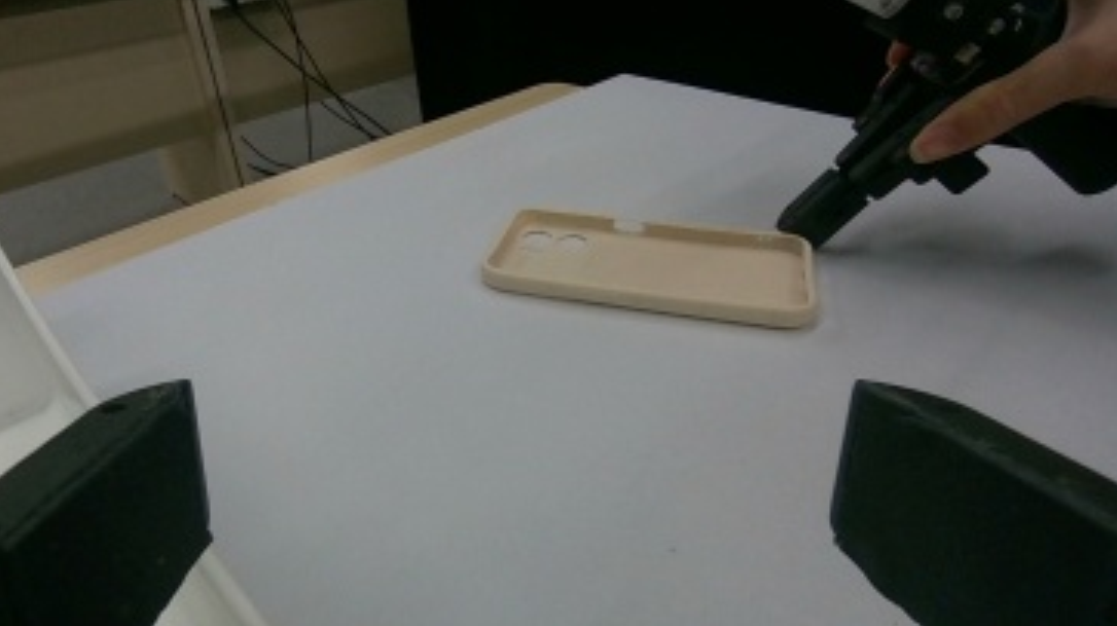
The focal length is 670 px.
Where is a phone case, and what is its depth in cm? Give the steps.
Location: (689, 272)
Edges: (493, 252), (812, 283)
Size in the image = √((812 - 493)² + (283 - 252)²) = 321 px
Real size ≈ 17.2 cm
Distance from the camera = focal length × real size / size in the image = 670 × 17.2 / 321 = 35.9 cm
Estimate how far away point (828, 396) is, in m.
0.284
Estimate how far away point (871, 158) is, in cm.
34.0
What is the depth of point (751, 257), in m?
0.377
